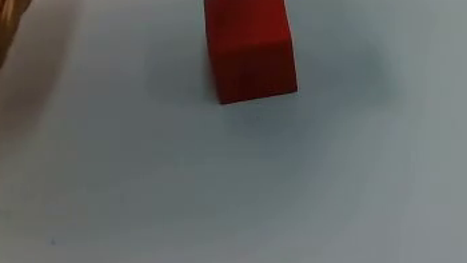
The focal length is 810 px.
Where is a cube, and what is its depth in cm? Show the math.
Position in the image: (248, 42)
Endpoints: (207, 50), (292, 37)
Apparent size = sqrt((292 - 207)^2 + (50 - 37)^2) = 86 px
Real size: about 4.8 cm
Depth = focal length * real size / apparent size = 810 * 4.8 / 86 = 45.2 cm
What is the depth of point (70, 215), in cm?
45.1
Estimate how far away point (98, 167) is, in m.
0.472
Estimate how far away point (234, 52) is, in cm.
46.3
